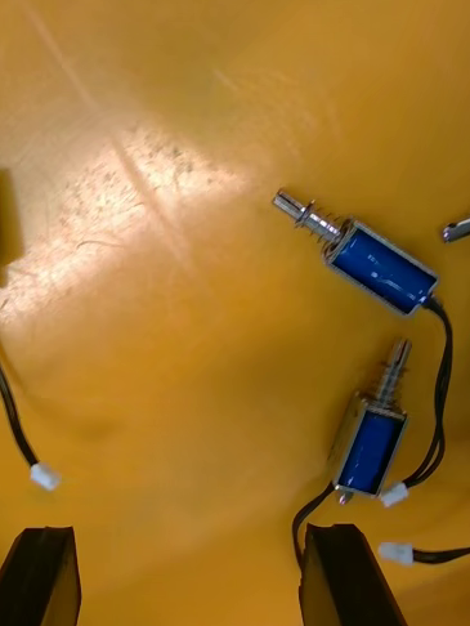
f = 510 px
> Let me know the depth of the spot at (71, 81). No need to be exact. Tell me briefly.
In camera coordinates, the spot at (71, 81) has a depth of 149 mm.
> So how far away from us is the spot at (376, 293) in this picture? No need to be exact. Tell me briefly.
The range from the camera to the spot at (376, 293) is 151 mm.
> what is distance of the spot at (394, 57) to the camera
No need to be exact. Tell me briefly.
The estimated depth of the spot at (394, 57) from the camera is 144 mm.
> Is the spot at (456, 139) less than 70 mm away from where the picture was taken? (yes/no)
no
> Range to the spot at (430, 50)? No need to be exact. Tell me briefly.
The z-distance from the camera to the spot at (430, 50) is 143 mm.
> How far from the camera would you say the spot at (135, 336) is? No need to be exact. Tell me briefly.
The spot at (135, 336) appears at a camera distance of 170 mm.
